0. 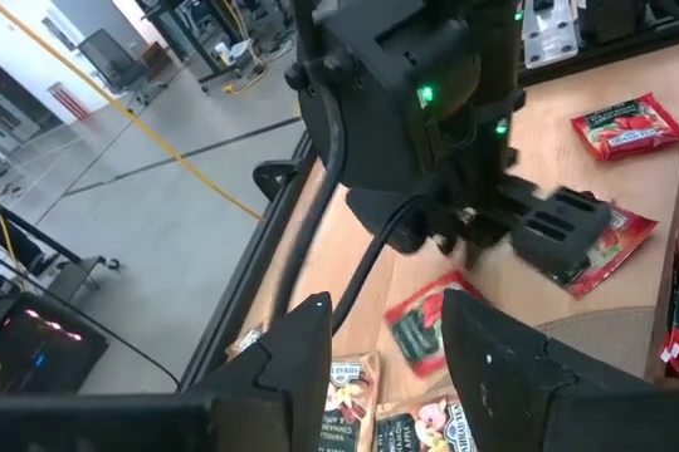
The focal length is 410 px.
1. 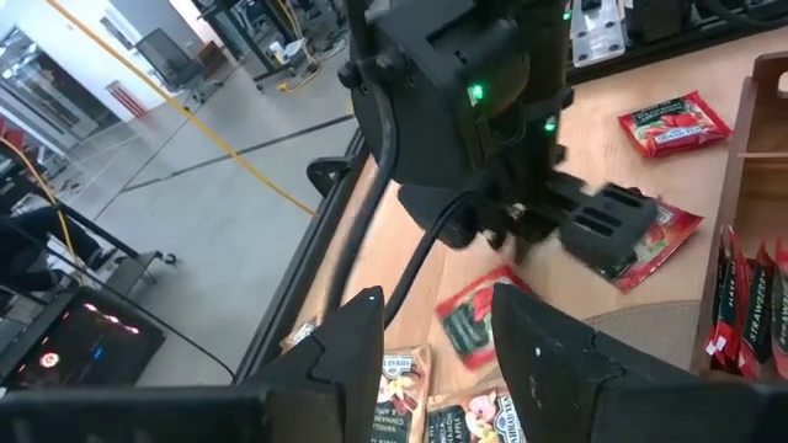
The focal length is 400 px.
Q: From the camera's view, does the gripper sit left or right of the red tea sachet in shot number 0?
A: Left.
